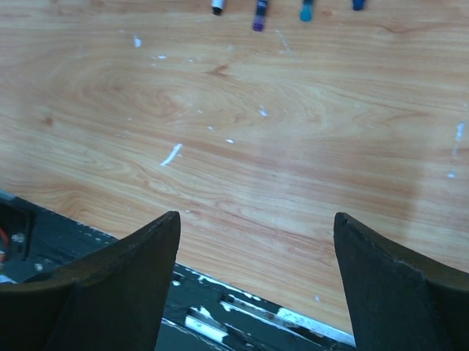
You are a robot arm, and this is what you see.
[INFO] distance, fingertips to the small black cap near (360, 0): 21 centimeters
[INFO] the white pen near (216, 0) lateral offset from jaws: Left 3 centimeters
[INFO] the white pen near (216, 0) depth along approach from the jaw tips: 24 centimeters
